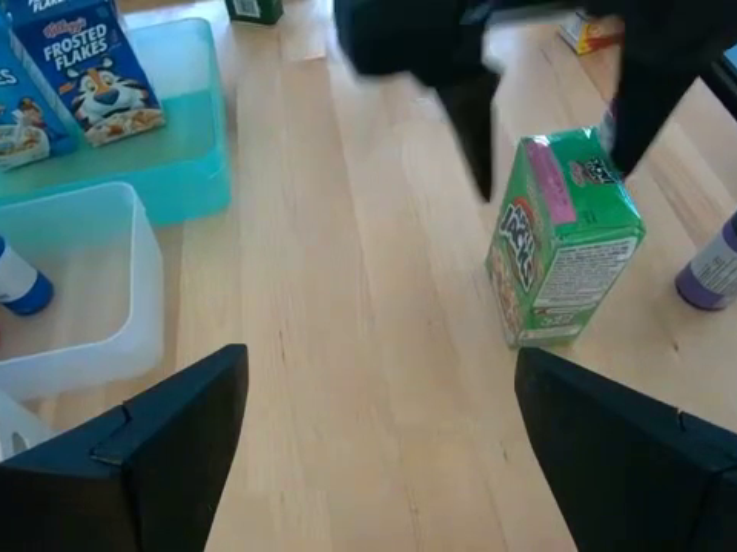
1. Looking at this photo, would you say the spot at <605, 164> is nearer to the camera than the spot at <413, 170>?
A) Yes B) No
A)
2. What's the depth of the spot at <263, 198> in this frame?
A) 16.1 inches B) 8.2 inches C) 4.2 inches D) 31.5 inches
A)
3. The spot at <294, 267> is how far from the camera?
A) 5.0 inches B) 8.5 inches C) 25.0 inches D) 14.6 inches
D)
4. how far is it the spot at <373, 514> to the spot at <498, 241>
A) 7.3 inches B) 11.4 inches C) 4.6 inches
A)
